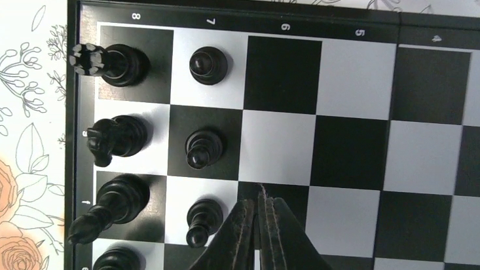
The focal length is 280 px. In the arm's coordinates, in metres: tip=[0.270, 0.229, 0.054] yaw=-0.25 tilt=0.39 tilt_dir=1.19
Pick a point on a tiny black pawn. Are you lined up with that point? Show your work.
Tiny black pawn: pixel (204, 214)
Spot straight below the gripper: (260, 188)
Offset right in the picture ~ -0.023 m
Offset up in the picture ~ -0.009 m
Picture right, in the arm's axes = (cos(yaw), sin(yaw)) = (cos(-0.25), sin(-0.25)) = (0.969, -0.247)
Picture up, in the arm's axes = (-sin(yaw), cos(yaw)) = (0.247, 0.969)
Move = offset right * picture right + offset up * picture up = -0.023 * (0.969, -0.247) + (-0.009) * (0.247, 0.969) = (-0.025, -0.003) m
New position = tip + move = (0.270, 0.229) + (-0.025, -0.003) = (0.245, 0.226) m
Length of the move = sqrt((-0.025)**2 + (-0.003)**2) = 0.025 m
Lined up (within 0.02 m)? 0.025 >= 0.02, so no
